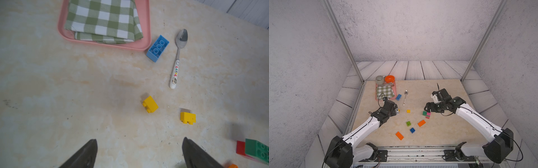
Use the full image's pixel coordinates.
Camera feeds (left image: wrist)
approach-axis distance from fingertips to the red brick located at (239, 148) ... 12.4 cm
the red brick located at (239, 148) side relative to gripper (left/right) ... Right
